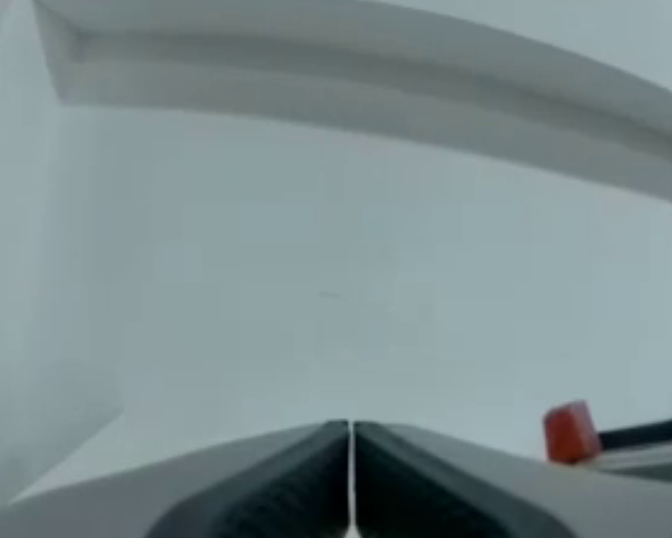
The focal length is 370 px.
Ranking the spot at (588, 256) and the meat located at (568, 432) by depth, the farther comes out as the spot at (588, 256).
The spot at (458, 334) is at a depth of six hundred thirty-six millimetres.
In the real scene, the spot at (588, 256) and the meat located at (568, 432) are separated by six hundred forty-three millimetres, point to point.
